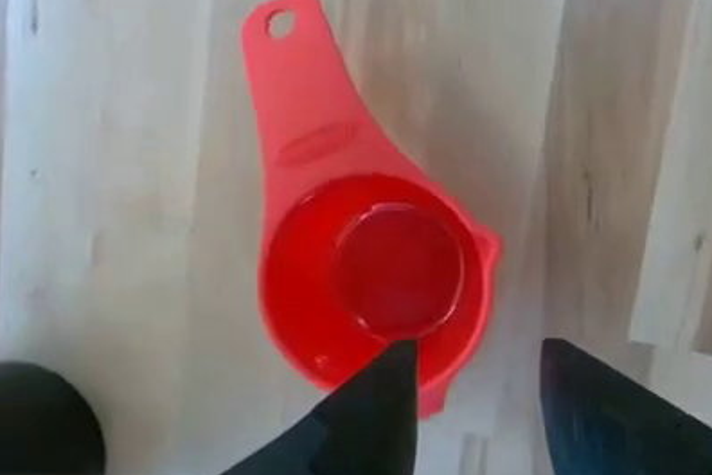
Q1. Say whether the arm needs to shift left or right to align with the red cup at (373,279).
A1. Left.

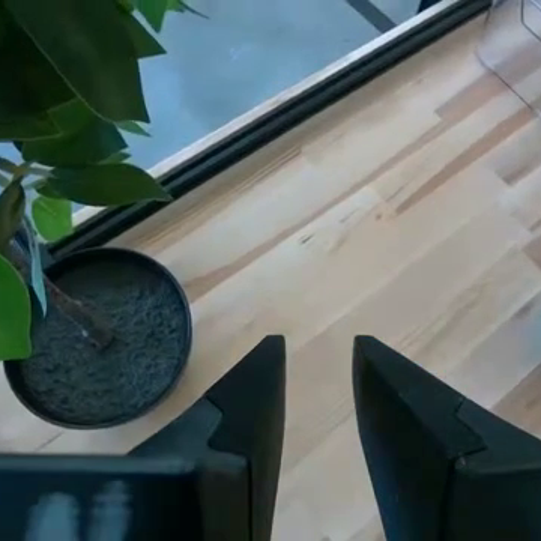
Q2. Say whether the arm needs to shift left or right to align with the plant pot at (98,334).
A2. Left.

